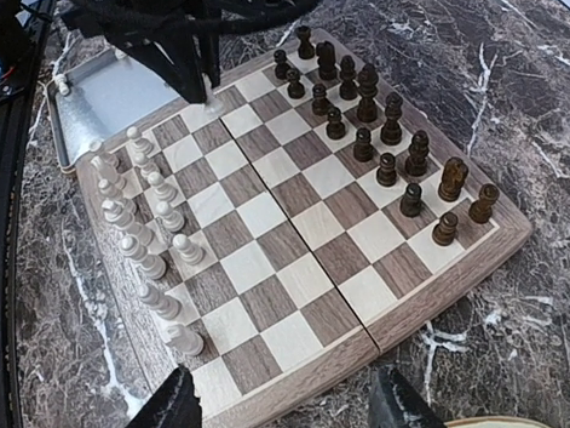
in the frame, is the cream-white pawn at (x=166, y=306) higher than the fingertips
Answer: Yes.
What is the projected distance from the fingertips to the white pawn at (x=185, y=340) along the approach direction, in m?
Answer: Around 0.115 meters forward.
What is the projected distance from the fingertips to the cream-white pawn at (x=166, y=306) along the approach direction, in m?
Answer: Around 0.134 meters forward.
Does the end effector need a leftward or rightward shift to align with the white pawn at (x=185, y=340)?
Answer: Confirmed: left.
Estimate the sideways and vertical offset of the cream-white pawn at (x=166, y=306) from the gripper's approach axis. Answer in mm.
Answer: The sideways and vertical offset from the gripper's axis to the cream-white pawn at (x=166, y=306) is 78 millimeters to the left and 101 millimeters down.
